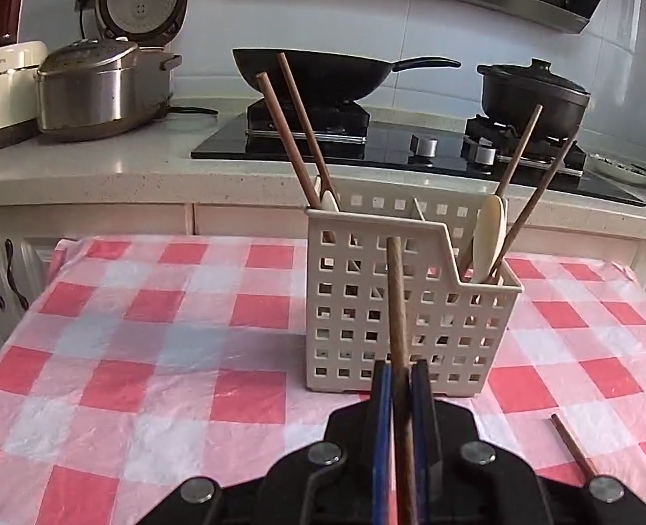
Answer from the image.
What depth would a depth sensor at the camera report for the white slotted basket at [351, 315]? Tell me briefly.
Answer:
The white slotted basket at [351, 315] sits about 27.7 centimeters away.
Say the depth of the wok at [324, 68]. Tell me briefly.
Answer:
Estimated at 62.8 centimeters.
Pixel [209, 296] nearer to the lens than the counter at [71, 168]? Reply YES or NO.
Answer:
YES
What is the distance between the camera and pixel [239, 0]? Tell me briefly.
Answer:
Maybe 88.5 centimeters.
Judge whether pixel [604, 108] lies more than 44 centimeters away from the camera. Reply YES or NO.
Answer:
YES
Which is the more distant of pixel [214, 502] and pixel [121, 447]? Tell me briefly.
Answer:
Pixel [121, 447], by depth.
